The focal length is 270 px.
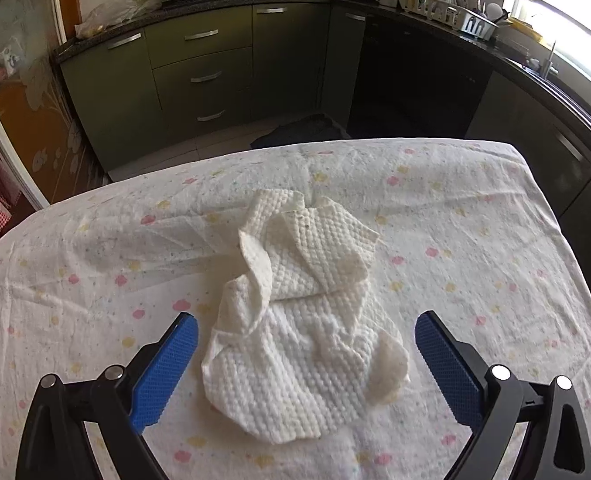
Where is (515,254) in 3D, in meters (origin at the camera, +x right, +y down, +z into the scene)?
(0.184, 0.012, 0.169)

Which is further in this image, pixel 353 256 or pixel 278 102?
pixel 278 102

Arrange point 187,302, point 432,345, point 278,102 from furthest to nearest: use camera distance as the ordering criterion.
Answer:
point 278,102, point 187,302, point 432,345

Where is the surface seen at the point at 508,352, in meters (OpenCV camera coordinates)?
(0.143, 0.075, 0.126)

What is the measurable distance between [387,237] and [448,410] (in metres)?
0.12

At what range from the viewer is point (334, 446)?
0.338 ft

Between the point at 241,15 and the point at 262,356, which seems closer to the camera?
the point at 262,356

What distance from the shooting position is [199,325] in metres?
0.14

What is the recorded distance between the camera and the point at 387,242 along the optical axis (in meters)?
0.17

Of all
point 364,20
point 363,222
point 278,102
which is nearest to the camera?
point 363,222

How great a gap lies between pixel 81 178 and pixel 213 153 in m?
0.68

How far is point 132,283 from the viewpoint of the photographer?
0.14 m

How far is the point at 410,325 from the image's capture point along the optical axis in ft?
0.46

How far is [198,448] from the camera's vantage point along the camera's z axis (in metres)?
0.10

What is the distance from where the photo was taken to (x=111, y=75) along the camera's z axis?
77.0 cm

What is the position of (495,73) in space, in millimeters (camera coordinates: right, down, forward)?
(548, -468, 478)

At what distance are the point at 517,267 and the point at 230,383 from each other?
22.2 centimetres

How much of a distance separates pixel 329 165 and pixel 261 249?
7.5 centimetres

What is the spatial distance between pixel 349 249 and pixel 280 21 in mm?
1259

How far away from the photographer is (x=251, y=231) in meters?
0.14

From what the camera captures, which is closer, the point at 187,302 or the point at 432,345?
the point at 432,345

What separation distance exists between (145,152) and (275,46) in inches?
32.13

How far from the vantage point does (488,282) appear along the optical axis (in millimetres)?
156
